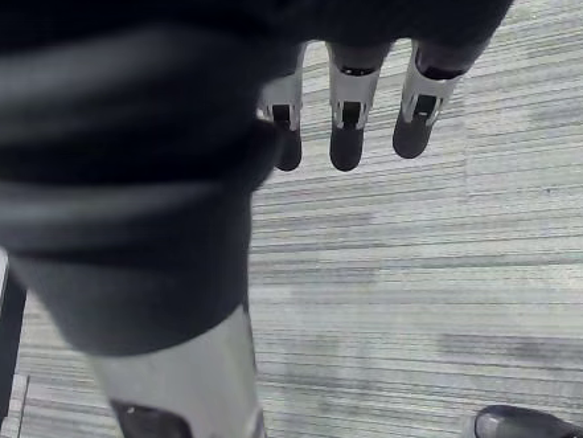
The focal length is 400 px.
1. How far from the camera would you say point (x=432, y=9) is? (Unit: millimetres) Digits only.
63
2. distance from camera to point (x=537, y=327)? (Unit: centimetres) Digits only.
51.9
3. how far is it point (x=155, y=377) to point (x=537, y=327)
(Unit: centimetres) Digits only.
59.3
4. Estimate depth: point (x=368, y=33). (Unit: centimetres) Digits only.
6.7
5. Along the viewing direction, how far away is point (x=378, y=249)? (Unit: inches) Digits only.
26.1
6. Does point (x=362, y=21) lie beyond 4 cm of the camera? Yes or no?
Yes.
